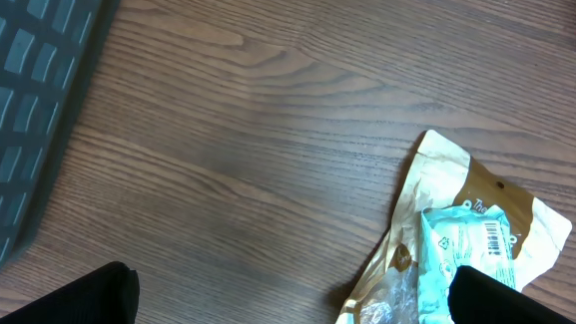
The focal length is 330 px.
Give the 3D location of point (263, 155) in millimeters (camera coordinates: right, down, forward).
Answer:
(-22, -6, 290)

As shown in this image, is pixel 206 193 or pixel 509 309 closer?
pixel 509 309

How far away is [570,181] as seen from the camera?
28.4cm

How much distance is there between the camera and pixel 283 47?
0.29 m

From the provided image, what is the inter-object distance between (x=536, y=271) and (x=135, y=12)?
0.42 m

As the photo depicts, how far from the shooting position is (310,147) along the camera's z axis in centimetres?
29.0

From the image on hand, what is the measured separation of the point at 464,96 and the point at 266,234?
0.709ft

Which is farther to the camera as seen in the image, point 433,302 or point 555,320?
point 433,302

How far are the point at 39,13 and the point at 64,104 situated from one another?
3.08 inches

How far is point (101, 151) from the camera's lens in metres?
0.29

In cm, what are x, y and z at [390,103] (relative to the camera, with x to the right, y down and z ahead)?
(9.2, -5.2, 28.9)

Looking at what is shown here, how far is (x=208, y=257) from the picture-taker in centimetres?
28.9

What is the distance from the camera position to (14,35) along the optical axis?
0.19 m

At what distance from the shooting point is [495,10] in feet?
0.95

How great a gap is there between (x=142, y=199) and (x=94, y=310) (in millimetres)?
230

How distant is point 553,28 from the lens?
288mm

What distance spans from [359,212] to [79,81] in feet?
0.87

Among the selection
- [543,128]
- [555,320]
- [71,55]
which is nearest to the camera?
[555,320]

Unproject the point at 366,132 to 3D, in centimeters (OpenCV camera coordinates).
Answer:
(7.0, -2.7, 28.9)

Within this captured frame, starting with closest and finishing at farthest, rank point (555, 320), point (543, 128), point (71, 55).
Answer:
1. point (555, 320)
2. point (71, 55)
3. point (543, 128)

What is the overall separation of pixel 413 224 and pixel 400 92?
0.383ft

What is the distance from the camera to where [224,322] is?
28.7 cm
